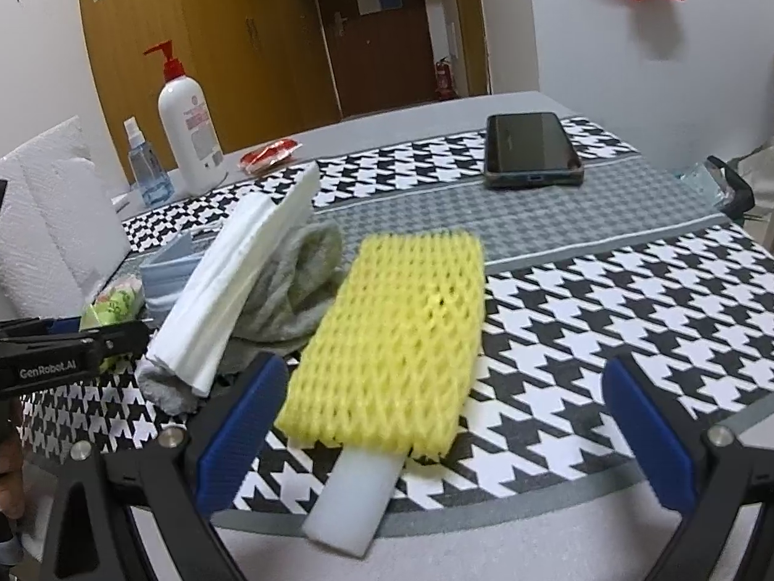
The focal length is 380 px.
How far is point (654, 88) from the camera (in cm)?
123.3
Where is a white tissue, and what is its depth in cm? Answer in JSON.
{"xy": [228, 284], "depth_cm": 13.8}
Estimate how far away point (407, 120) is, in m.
0.478
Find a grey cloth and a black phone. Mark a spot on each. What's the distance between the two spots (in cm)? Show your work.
Grey cloth: pixel (302, 284), depth ≈ 16.8 cm
Black phone: pixel (533, 151), depth ≈ 30.0 cm
Difference across the image ≈ 17.0 cm
Depth difference = 30.0 - 16.8 = 13.2 cm
Total distance = √(difference across the image² + depth difference²) = √(17.0² + 13.2²) = 21.5 cm
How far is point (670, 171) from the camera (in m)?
1.444
